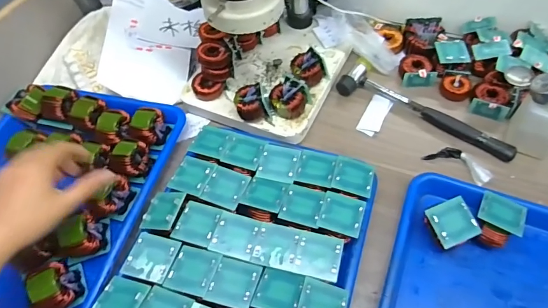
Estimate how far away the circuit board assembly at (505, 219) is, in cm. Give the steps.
Opposite edges: (491, 191), (491, 248)
Physical span ≈ 6.4 cm
Span in the image = 248 - 191 = 57 px
Focal length ≈ 380 px
Distance from the camera = focal length × physical span / span in the image = 380 × 6.4 / 57 = 42.7 cm
